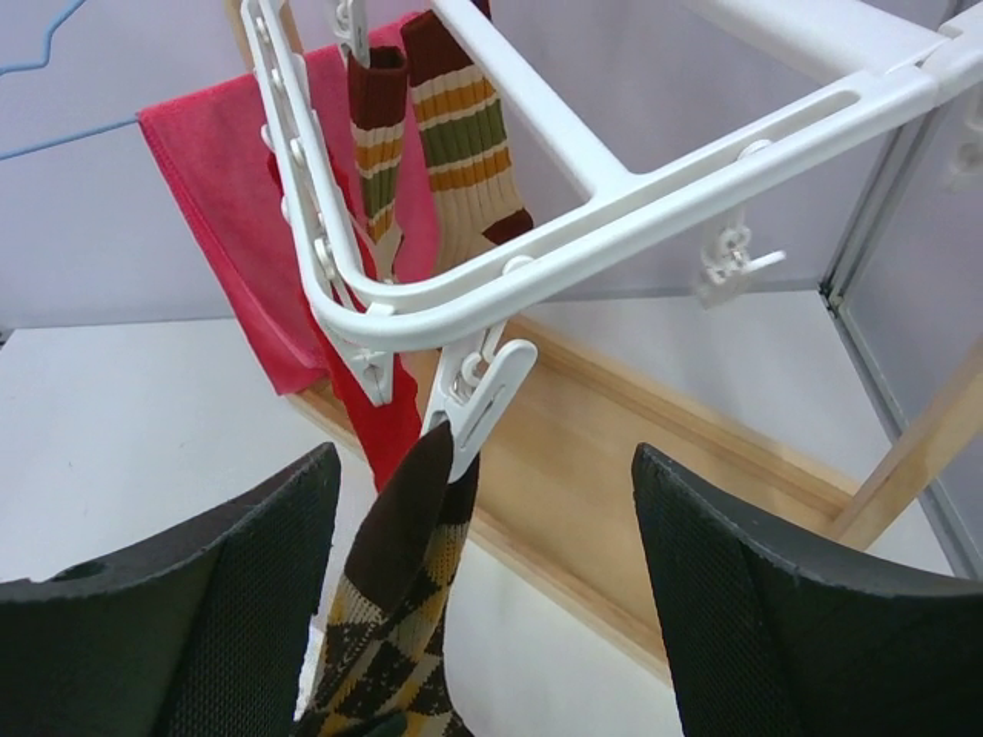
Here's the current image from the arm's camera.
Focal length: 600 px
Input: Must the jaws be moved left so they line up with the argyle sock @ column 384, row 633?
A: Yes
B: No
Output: A: Yes
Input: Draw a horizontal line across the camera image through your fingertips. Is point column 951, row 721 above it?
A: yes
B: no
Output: B: no
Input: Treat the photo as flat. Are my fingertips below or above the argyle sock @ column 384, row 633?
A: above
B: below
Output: A: above
